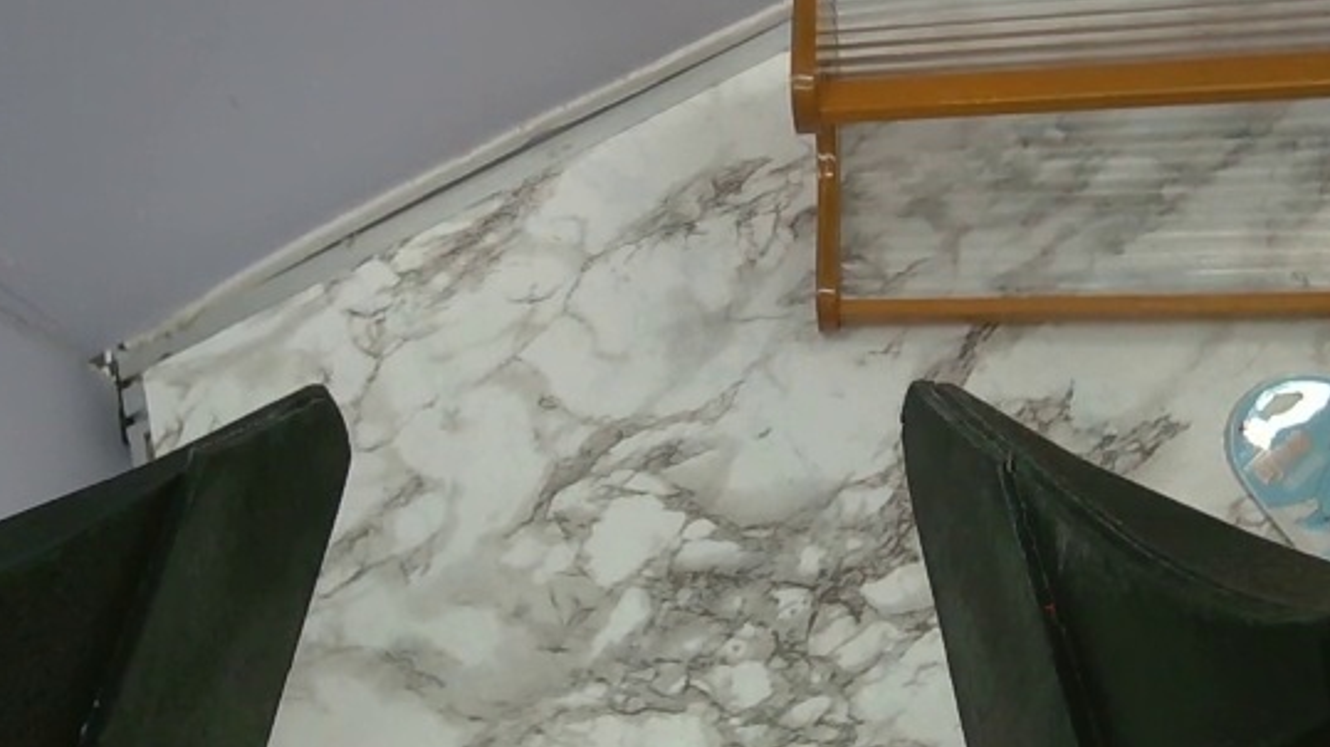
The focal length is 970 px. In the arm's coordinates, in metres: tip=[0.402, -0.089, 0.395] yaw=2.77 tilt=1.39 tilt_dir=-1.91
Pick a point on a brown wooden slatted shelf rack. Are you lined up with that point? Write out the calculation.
Brown wooden slatted shelf rack: at (1328, 35)
Spot straight below the gripper: (817, 690)
Error right in the picture ≈ 0.249 m
Error up in the picture ≈ 0.231 m
Picture right, in the arm's axes = (cos(yaw), sin(yaw)) = (cos(2.77), sin(2.77)) = (-0.932, 0.363)
Picture up, in the arm's axes = (-sin(yaw), cos(yaw)) = (-0.363, -0.932)
Move = error right × picture right + error up × picture up = 0.249 × (-0.932, 0.363) + 0.231 × (-0.363, -0.932) = (-0.316, -0.125) m
New position = tip + move = (0.402, -0.089) + (-0.316, -0.125) = (0.086, -0.214) m
Length of the move = √((-0.316)² + (-0.125)²) = 0.340 m
Lined up (within 0.02 m)? 0.340 ≥ 0.02, so no
